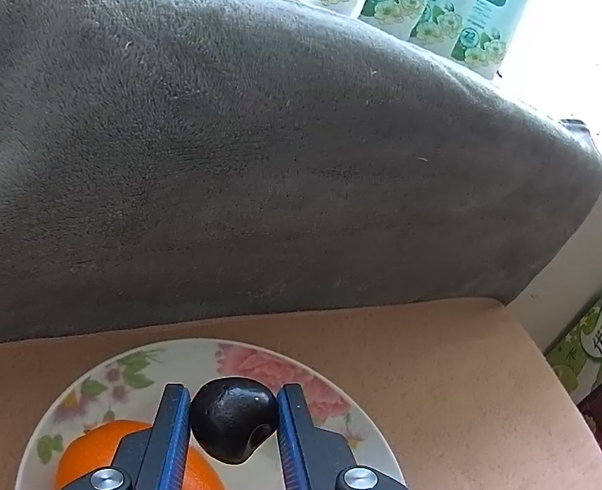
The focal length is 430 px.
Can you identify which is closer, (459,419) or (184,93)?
(184,93)

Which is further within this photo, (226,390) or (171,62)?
(171,62)

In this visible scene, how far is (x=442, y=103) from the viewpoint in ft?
0.678

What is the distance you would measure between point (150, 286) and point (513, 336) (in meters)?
0.343

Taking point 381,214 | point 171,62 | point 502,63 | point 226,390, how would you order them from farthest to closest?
1. point 502,63
2. point 381,214
3. point 171,62
4. point 226,390

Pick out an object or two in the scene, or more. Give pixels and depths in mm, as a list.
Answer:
- floral plate [74,417]: 160 mm
- dark plum [232,419]: 103 mm
- grey blanket [137,134]: 141 mm

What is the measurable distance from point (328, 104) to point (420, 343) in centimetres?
20.9

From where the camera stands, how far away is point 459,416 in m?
0.280

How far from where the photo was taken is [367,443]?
0.207 m

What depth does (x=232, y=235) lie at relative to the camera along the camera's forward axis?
0.199 m

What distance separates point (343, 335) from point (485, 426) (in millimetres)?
132

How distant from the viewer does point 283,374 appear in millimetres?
223

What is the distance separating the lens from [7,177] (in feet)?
0.407

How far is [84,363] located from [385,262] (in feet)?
0.635

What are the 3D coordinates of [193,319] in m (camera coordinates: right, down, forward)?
(-0.061, 0.042, 0.240)

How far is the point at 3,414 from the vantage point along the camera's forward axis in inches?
6.37

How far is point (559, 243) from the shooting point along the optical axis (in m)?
0.372

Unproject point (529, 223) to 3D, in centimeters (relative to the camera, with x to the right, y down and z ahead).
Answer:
(19.2, -2.2, 32.7)
